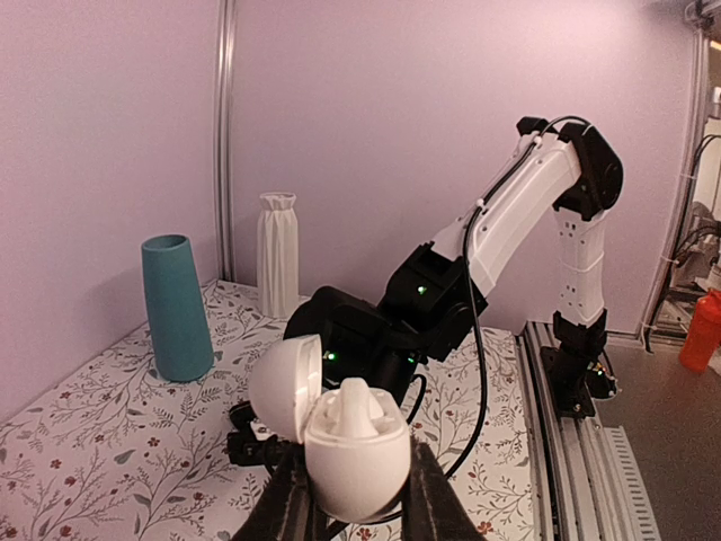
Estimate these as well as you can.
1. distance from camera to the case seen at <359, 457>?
roughly 7.0 cm
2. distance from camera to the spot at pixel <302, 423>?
roughly 8.2 cm
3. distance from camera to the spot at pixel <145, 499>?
roughly 33.0 cm
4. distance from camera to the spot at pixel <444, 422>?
roughly 49.9 cm
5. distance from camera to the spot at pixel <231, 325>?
roughly 71.1 cm
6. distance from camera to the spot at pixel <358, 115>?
roughly 74.8 cm
